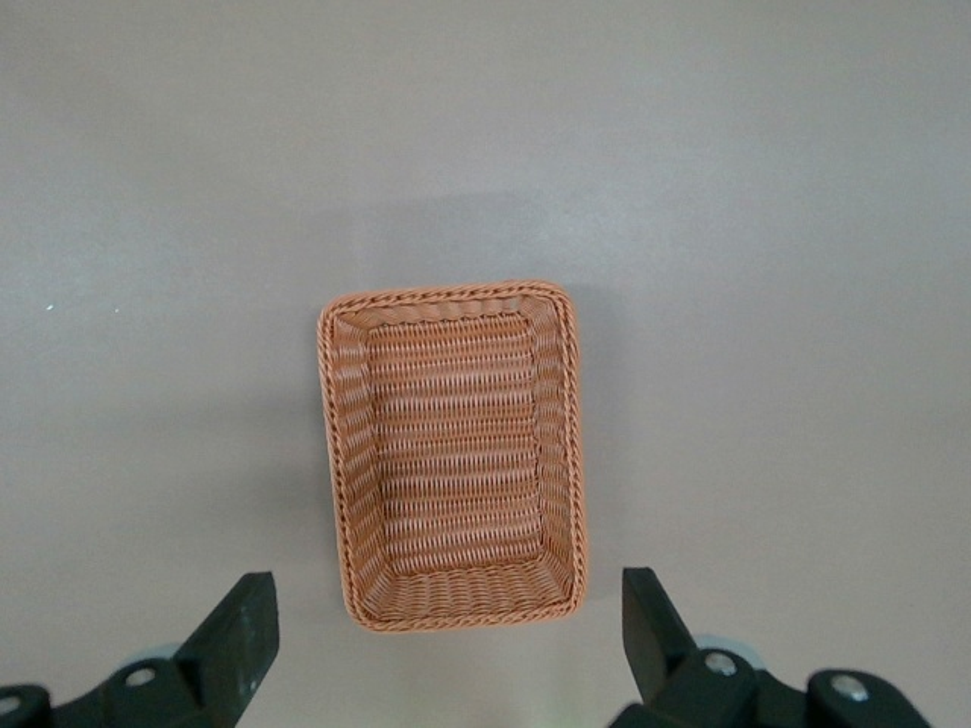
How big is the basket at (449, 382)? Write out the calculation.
Physical size ≈ 33.9 cm
Edge pixels: (443, 288), (469, 625)
Size in pixels = √((469 - 443)² + (625 - 288)²) = 338 px
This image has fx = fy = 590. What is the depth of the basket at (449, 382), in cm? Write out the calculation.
Depth = focal length · physical size / size in pixels = 590 · 33.9 / 338 = 59.2 cm
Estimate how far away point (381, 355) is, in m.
0.607
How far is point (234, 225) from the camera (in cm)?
59.4
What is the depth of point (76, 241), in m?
0.594
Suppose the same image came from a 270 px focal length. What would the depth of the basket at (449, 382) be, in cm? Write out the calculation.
Depth = focal length · physical size / size in pixels = 270 · 33.9 / 338 = 27.1 cm
